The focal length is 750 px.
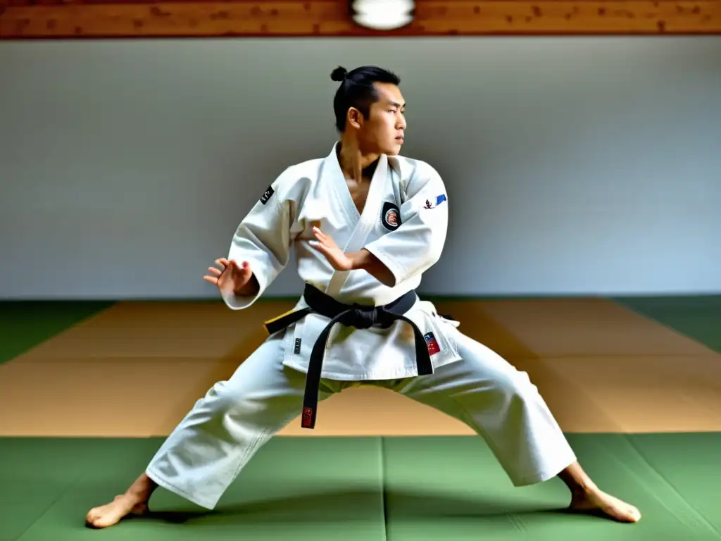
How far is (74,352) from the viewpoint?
13.9ft

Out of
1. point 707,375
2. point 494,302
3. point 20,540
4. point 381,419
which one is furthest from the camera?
point 494,302

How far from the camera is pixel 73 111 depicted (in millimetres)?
5934

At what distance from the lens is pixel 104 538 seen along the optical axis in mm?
1967

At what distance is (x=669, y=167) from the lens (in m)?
5.98

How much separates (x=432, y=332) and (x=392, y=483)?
1.97ft

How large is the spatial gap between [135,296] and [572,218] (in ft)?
11.8

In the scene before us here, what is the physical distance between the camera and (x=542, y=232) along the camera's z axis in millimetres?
6043

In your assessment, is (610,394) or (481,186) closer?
(610,394)

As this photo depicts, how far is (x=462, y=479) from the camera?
2391 mm

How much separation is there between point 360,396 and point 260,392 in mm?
1471

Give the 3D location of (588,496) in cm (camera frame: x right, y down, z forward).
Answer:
(63, 63, 208)

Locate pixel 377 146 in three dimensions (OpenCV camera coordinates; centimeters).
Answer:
(5, -34, 208)

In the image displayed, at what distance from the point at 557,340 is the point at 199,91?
3373mm

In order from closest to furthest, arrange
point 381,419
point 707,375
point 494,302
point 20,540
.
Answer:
point 20,540
point 381,419
point 707,375
point 494,302

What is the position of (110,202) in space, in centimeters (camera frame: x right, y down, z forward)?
(-201, -55, 604)

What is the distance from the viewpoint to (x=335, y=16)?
579 cm

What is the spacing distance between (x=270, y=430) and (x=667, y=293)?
486 cm

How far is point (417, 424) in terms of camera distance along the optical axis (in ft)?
9.78

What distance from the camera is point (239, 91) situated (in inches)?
233

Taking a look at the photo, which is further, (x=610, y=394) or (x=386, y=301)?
(x=610, y=394)

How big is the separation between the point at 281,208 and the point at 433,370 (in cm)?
61

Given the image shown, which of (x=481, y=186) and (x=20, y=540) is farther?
(x=481, y=186)
